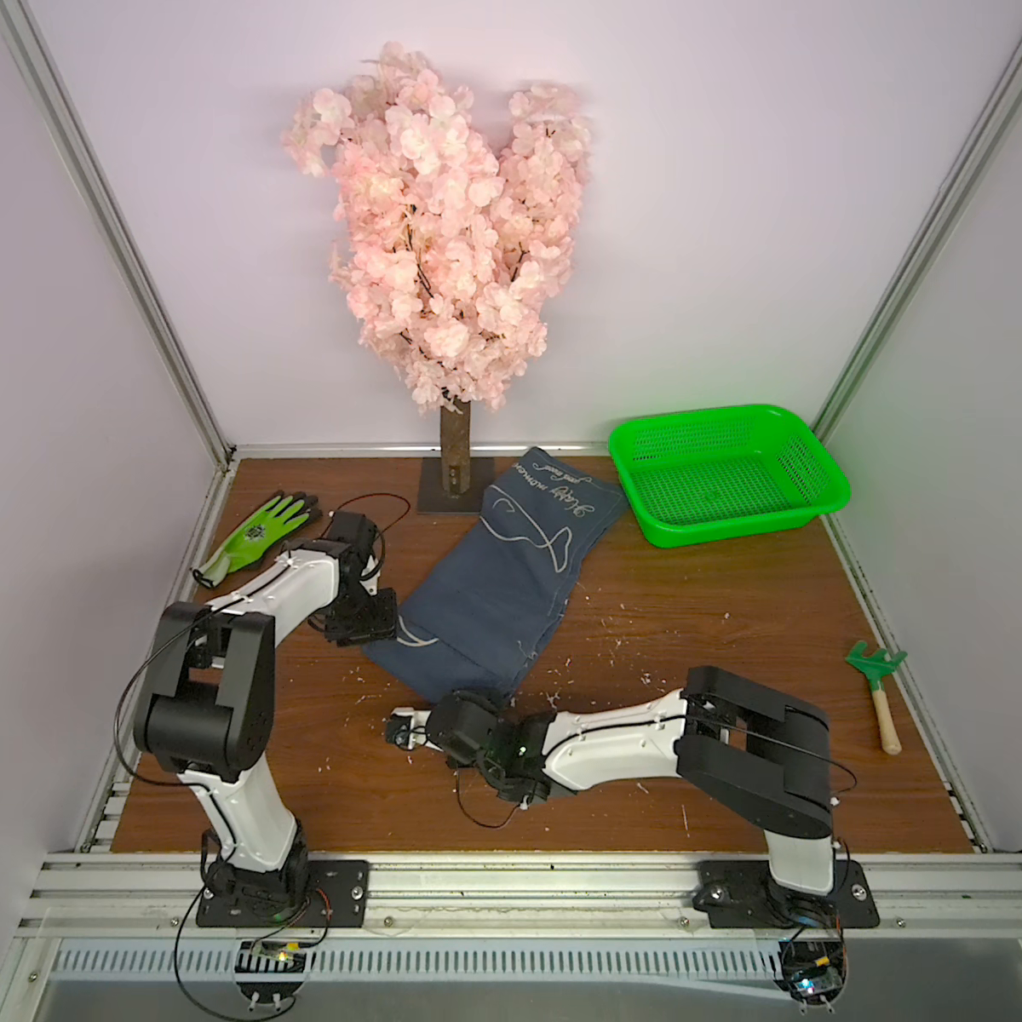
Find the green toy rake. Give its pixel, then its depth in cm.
(868, 661), 94.0 cm
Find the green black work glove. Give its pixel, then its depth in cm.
(274, 519), 111.5 cm
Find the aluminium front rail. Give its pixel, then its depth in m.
(634, 898), 0.760 m
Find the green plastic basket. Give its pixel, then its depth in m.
(720, 474), 1.190 m
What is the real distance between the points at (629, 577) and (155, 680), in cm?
75.0
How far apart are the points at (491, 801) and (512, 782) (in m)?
0.196
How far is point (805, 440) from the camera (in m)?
1.148
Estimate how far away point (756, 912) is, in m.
0.731
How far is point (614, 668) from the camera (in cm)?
93.5
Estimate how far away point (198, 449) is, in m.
1.223
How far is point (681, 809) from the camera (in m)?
0.812
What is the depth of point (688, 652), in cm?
95.8
